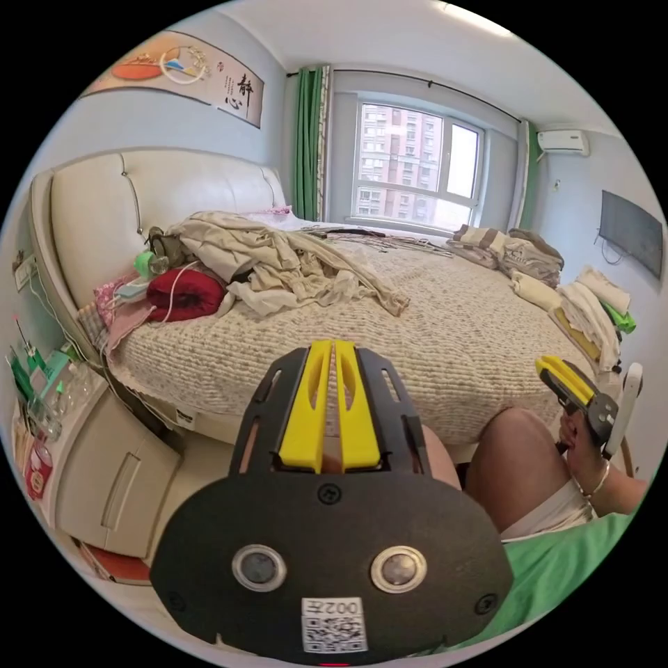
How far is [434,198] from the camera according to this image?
2133 mm

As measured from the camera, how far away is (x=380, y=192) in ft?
7.169

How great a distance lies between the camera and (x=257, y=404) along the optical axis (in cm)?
7.8

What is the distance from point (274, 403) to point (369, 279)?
0.414 metres

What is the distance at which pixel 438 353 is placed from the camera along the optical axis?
334 mm

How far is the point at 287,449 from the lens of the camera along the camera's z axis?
6.2cm

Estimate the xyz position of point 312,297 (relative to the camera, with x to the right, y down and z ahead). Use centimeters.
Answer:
(-5.9, -10.2, 44.6)

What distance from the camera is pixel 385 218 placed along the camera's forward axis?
2366 mm

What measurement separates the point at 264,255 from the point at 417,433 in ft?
1.559

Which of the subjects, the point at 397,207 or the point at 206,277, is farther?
the point at 397,207

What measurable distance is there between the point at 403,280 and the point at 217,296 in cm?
56.0

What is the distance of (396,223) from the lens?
227.5 centimetres

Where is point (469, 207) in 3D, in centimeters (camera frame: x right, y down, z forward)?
(194.2, -196.4, 209.8)

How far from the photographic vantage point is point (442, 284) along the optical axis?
0.649 meters

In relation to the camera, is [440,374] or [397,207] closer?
[440,374]

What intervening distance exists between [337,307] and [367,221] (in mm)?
2455

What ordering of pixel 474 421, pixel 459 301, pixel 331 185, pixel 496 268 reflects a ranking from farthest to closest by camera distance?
pixel 331 185, pixel 496 268, pixel 459 301, pixel 474 421

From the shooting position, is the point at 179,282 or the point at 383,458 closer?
the point at 383,458

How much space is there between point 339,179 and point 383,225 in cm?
84.9

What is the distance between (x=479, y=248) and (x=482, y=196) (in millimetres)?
2089

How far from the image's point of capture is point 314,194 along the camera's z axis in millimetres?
2018

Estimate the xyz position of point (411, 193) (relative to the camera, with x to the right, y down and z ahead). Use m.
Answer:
(1.022, -2.029, 2.142)

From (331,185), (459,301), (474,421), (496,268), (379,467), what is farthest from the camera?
(331,185)
